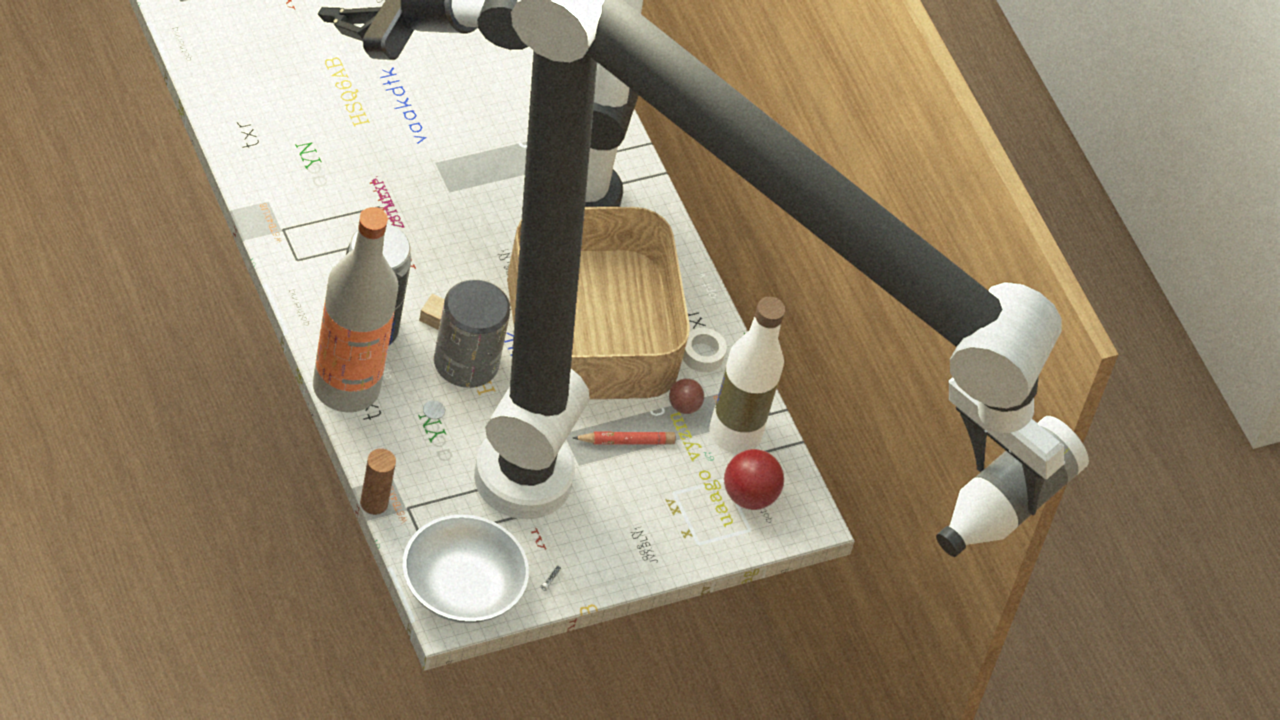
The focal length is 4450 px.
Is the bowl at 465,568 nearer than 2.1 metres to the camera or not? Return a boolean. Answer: false
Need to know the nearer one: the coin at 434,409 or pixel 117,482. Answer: the coin at 434,409
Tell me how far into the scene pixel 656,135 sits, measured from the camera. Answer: 5.84 metres
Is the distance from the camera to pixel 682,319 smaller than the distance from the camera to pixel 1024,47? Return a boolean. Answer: true
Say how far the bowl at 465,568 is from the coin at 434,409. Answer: 0.21 metres
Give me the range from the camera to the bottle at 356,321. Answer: 4.76 metres
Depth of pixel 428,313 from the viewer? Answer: 4.97 metres
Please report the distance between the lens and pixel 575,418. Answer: 4.77 metres
